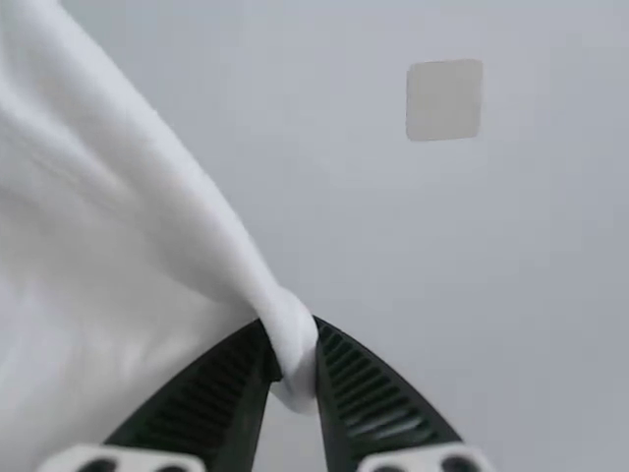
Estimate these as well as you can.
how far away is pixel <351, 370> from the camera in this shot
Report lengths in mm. 101 millimetres.
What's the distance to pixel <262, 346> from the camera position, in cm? 11.1 centimetres.
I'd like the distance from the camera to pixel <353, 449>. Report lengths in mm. 81 millimetres.
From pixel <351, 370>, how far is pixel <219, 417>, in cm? 3.1 centimetres.
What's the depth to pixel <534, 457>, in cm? 30.9 centimetres.
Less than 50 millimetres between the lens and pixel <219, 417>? No.
